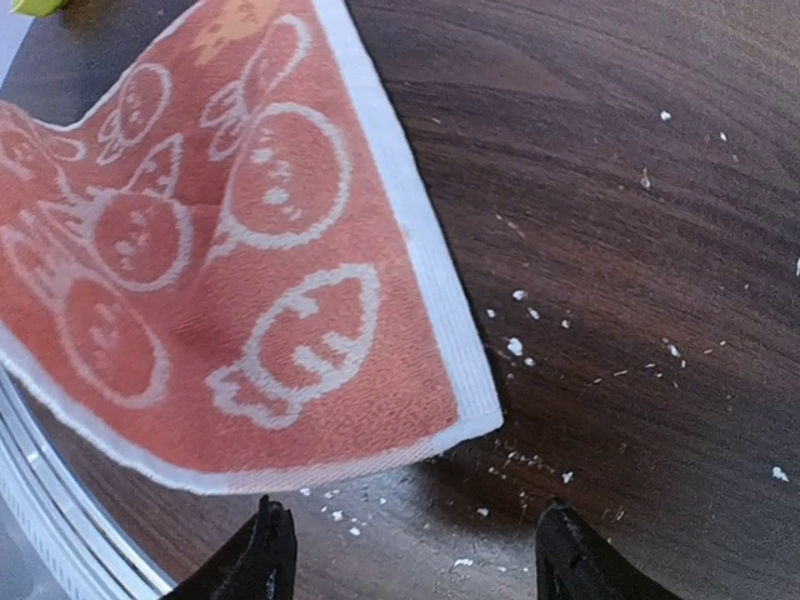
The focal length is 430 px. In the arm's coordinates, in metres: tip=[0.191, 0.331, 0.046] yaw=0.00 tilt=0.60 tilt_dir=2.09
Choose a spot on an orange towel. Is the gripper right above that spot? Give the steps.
Orange towel: pixel (234, 305)
Going straight down, the gripper lands at: (449, 478)
Error right in the picture ~ -0.071 m
Error up in the picture ~ 0.057 m
Picture right, in the arm's axes = (cos(yaw), sin(yaw)) = (cos(0.00), sin(0.00)) = (1.000, 0.000)
Picture up, in the arm's axes = (-sin(yaw), cos(yaw)) = (0.000, 1.000)
Move = error right * picture right + error up * picture up = -0.071 * (1.000, 0.000) + 0.057 * (0.000, 1.000) = (-0.071, 0.057) m
New position = tip + move = (0.191, 0.331) + (-0.071, 0.057) = (0.120, 0.388) m
Length of the move = sqrt((-0.071)**2 + 0.057**2) = 0.091 m
Lined up (within 0.02 m)? 0.091 >= 0.02, so no
